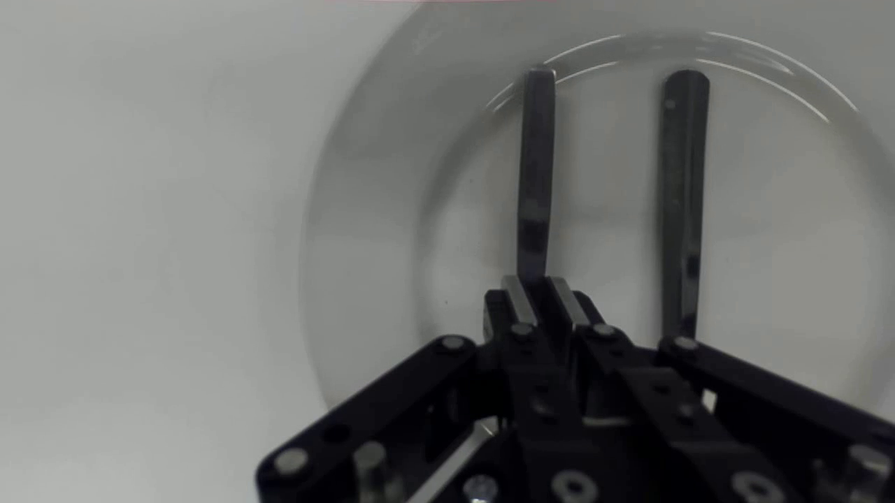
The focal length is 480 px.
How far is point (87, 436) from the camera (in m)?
0.216
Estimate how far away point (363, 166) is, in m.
0.194
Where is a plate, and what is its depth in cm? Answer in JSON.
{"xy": [363, 245], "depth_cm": 19.7}
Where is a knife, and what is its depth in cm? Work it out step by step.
Position in the image: (537, 154)
Edges: (531, 283), (540, 67)
Span in the image = √((540 - 531)² + (283 - 67)²) = 216 px
Actual span ≈ 7.8 cm
Depth = focal length · actual span / span in the image = 480 · 7.8 / 216 = 17.3 cm
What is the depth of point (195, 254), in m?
0.204
